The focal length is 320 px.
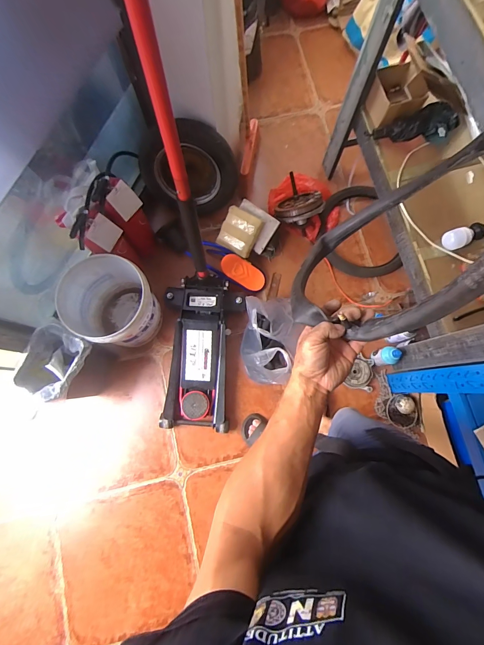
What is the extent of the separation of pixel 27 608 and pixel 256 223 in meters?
1.577

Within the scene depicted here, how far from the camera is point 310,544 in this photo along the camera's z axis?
1.136 ft

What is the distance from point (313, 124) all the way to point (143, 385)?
142.6 cm

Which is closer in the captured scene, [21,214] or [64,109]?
[21,214]

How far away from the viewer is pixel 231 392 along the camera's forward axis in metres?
1.273

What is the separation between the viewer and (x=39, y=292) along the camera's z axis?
1.242 meters

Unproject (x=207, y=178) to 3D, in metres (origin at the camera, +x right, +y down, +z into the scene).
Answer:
(-0.147, -0.612, 1.361)

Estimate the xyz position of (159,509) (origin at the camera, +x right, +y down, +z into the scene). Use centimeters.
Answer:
(-30.6, 69.6, 119.3)

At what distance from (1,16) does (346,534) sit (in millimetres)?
1531

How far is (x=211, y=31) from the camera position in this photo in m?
0.922

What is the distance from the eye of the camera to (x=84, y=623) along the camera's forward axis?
42.37 inches

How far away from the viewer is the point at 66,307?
110.8cm

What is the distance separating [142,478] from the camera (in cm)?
121.7

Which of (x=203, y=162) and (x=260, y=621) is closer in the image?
(x=260, y=621)

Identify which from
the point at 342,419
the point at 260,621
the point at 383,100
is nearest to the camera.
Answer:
the point at 260,621

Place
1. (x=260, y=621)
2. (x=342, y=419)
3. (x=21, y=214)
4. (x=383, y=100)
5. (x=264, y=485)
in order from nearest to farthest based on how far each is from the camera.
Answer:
(x=260, y=621) < (x=264, y=485) < (x=342, y=419) < (x=383, y=100) < (x=21, y=214)

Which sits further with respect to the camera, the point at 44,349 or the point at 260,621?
the point at 44,349

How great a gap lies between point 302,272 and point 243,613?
1.518 feet

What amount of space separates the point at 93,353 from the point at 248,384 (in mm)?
595

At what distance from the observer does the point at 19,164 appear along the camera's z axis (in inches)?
42.91

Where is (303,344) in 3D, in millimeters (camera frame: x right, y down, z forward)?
(82, 30, 426)

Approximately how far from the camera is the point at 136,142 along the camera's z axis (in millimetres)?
1300

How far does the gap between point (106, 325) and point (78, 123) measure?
2.791ft
